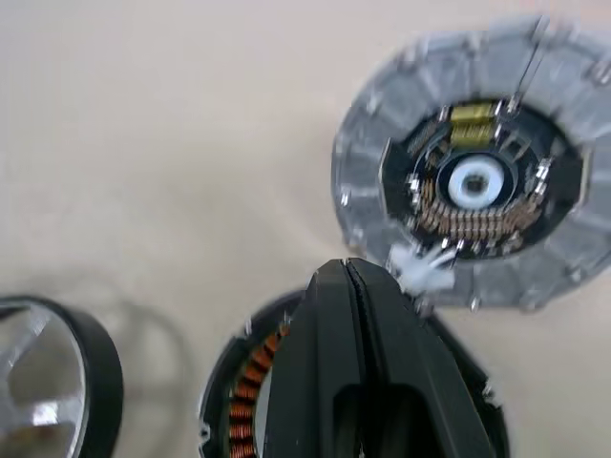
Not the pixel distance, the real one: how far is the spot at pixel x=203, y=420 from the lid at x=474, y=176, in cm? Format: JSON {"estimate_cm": 10.8}
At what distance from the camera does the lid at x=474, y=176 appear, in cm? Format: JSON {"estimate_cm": 11.3}
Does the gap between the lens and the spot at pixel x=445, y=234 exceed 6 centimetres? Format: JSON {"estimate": true}
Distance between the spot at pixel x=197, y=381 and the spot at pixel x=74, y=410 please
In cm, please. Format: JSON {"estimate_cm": 4.2}
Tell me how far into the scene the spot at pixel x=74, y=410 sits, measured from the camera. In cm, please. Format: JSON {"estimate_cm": 11.3}
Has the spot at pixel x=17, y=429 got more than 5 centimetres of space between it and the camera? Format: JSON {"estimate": true}
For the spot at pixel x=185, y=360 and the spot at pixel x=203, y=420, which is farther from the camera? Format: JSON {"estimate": "spot at pixel x=185, y=360"}
